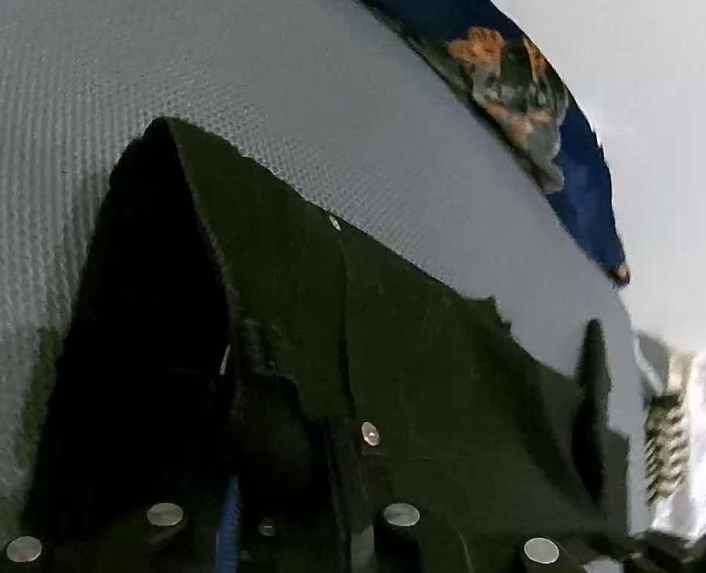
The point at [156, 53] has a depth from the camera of 23.9 cm.
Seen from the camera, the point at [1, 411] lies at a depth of 12.8 cm.
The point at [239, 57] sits 29.0 cm from the camera.
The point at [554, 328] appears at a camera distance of 52.6 cm.
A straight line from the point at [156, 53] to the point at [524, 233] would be 46.3 cm long.
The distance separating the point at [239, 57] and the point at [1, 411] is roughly 26.8 cm.
